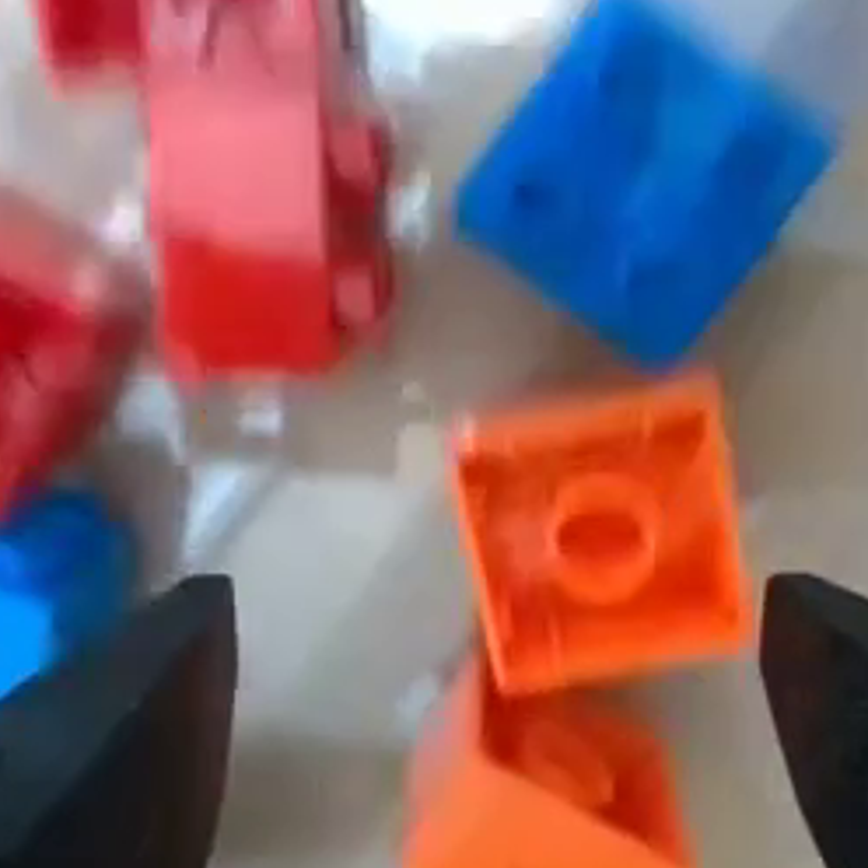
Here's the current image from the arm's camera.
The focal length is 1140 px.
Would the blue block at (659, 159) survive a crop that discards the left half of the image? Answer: yes
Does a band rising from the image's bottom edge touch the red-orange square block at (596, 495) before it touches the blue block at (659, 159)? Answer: yes
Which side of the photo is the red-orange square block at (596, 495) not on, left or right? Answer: left
